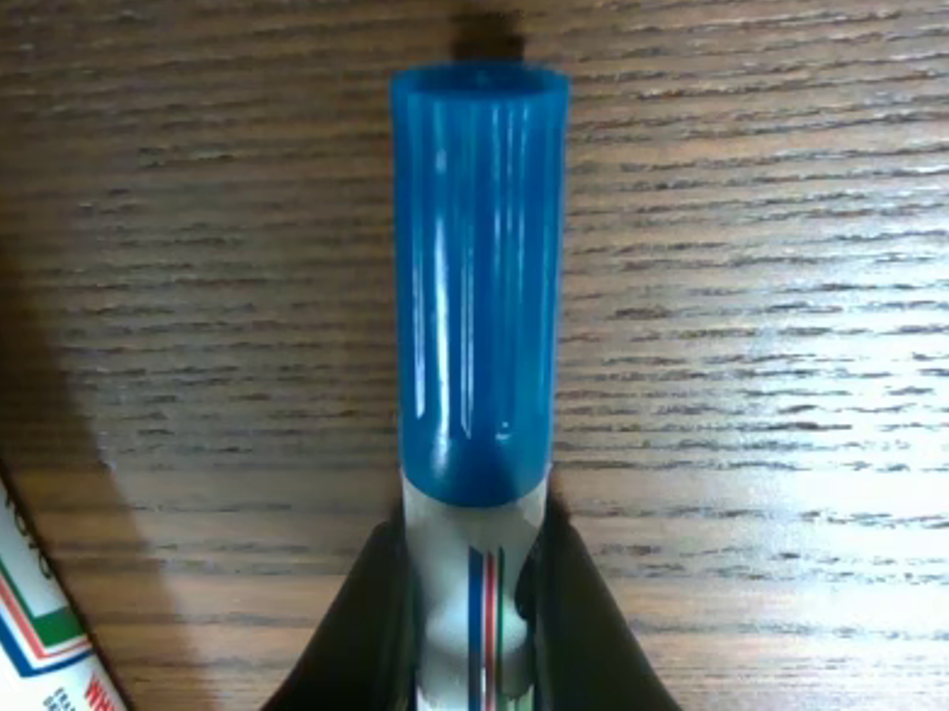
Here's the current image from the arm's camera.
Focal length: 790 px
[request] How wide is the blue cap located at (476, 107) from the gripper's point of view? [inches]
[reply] 0.6 in
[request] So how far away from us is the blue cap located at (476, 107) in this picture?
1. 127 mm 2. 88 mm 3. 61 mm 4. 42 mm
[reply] 3
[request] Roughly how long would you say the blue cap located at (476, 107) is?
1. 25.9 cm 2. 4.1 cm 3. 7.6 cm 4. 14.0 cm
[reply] 2
